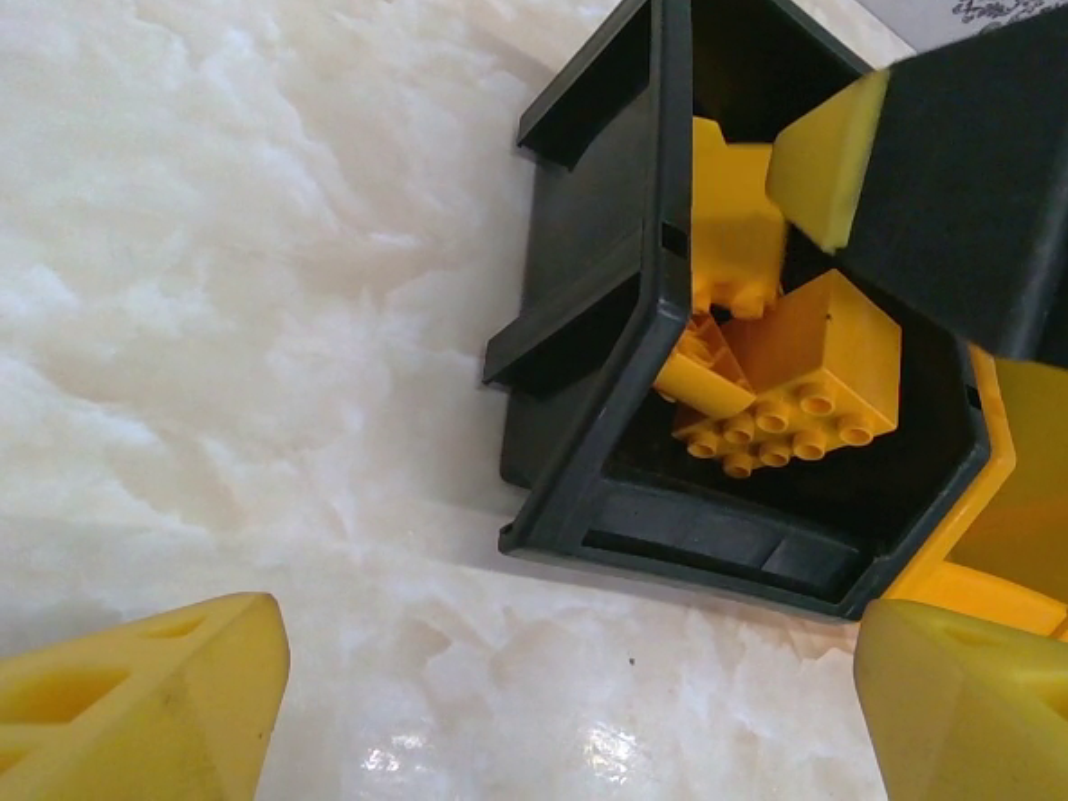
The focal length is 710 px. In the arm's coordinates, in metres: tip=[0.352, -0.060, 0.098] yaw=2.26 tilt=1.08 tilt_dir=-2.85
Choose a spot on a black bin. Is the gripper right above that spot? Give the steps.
Black bin: at (596, 296)
Spot straight below the gripper: (343, 676)
Gap right in the image ≈ 0.023 m
Gap up in the image ≈ 0.075 m
Image right, in the arm's axes = (cos(yaw), sin(yaw)) = (cos(2.26), sin(2.26)) = (-0.636, 0.772)
Image up, in the arm's axes = (-sin(yaw), cos(yaw)) = (-0.772, -0.636)
Move = gap right · image right + gap up · image up = 0.023 · (-0.636, 0.772) + 0.075 · (-0.772, -0.636) = (-0.073, -0.030) m
Target = tip + move = (0.352, -0.060) + (-0.073, -0.030) = (0.279, -0.090) m
Distance to move = √((-0.073)² + (-0.030)²) = 0.079 m
Lined up (within 0.02 m)? 0.079 ≥ 0.02, so no
